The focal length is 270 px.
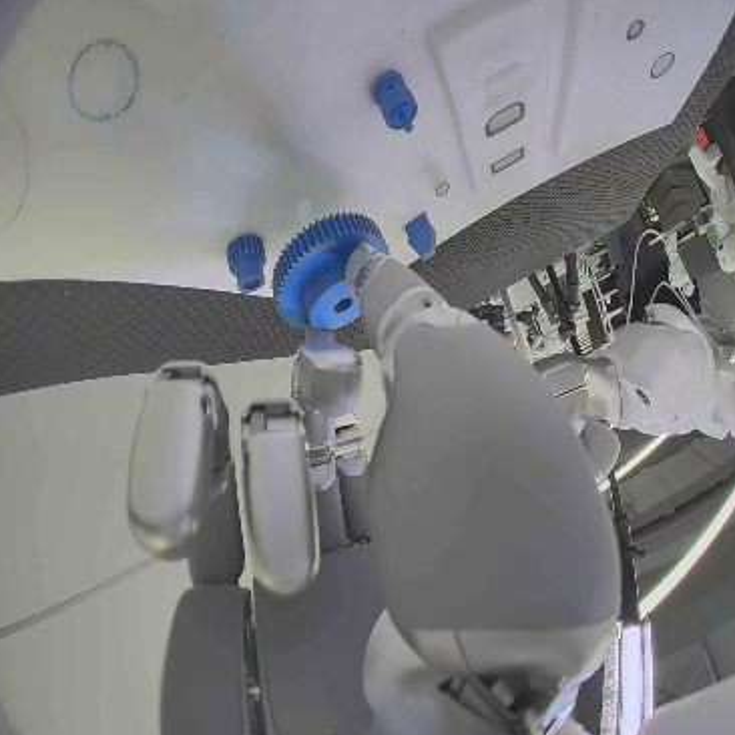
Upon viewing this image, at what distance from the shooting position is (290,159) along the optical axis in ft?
0.365

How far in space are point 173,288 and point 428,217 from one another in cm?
19.4

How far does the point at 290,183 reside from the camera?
12.5 cm

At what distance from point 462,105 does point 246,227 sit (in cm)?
12.4

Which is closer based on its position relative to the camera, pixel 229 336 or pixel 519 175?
pixel 519 175

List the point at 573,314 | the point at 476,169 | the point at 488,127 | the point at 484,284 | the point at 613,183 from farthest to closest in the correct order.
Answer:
the point at 573,314
the point at 484,284
the point at 613,183
the point at 476,169
the point at 488,127

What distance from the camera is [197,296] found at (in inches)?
7.20

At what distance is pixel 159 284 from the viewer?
14.4 cm

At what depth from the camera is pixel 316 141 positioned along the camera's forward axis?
108 millimetres

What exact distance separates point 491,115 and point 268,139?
11.0 centimetres

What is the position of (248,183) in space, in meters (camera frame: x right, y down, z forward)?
(-0.057, -0.070, 0.112)

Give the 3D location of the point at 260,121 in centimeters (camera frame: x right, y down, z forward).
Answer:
(-4.4, -7.8, 8.7)

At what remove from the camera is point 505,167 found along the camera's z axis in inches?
6.14

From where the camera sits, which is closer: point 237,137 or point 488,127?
point 237,137

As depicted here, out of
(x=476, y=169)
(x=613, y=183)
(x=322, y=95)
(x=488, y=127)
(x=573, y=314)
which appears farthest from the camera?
(x=573, y=314)

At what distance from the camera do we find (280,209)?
138 millimetres

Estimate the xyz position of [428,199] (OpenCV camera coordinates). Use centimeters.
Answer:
(4.3, -9.8, 18.0)

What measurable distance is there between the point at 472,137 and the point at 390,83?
0.062 m

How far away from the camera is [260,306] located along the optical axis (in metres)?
0.242

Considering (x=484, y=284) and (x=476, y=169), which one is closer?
(x=476, y=169)

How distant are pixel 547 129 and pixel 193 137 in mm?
196

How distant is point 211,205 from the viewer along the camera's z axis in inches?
4.44

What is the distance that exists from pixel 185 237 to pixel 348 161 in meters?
0.091
